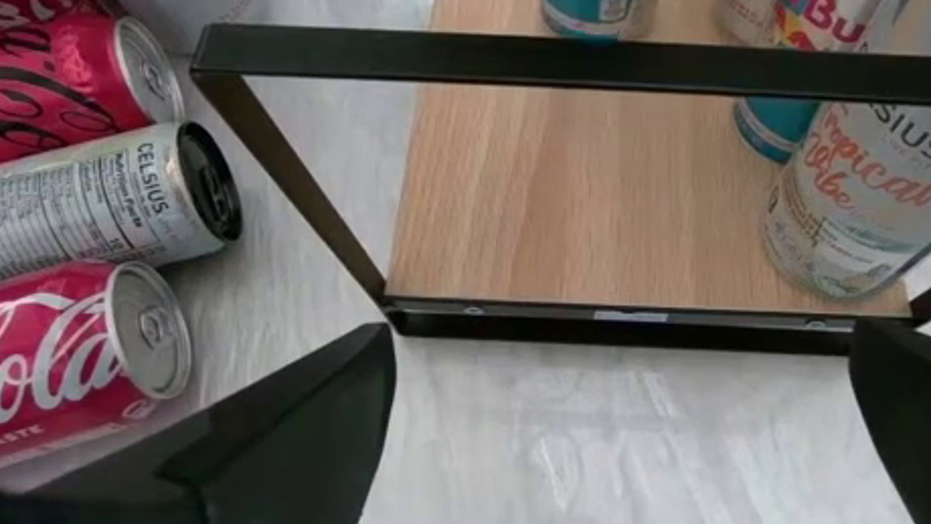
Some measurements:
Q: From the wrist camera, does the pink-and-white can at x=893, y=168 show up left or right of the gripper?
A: Right, that's it.
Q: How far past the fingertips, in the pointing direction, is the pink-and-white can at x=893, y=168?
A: Roughly 2.4in.
